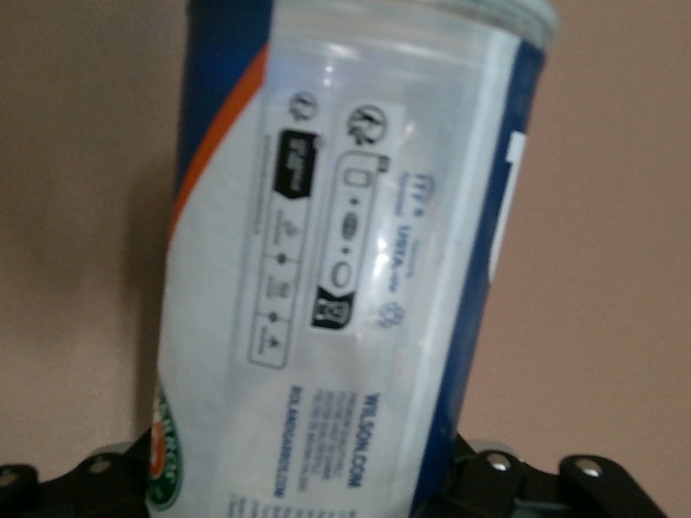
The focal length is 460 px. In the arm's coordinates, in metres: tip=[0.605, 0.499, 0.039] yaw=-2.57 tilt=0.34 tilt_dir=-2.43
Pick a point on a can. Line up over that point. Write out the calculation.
Can: pixel (344, 247)
Spot straight below the gripper: (280, 366)
Gap right in the picture ≈ -0.015 m (as if seen from straight overhead; perspective puts the point's pixel right of the landing spot)
Gap up in the picture ≈ 0.063 m
Picture right, in the arm's axes = (cos(yaw), sin(yaw)) = (cos(-2.57), sin(-2.57)) = (-0.841, -0.541)
Picture up, in the arm's axes = (-sin(yaw), cos(yaw)) = (0.541, -0.841)
Move = gap right · picture right + gap up · picture up = -0.015 · (-0.841, -0.541) + 0.063 · (0.541, -0.841) = (0.047, -0.045) m
New position = tip + move = (0.605, 0.499) + (0.047, -0.045) = (0.652, 0.454) m
Distance to move = √(0.047² + (-0.045)²) = 0.065 m
Lined up already (within 0.02 m)? 0.065 ≥ 0.02, so no
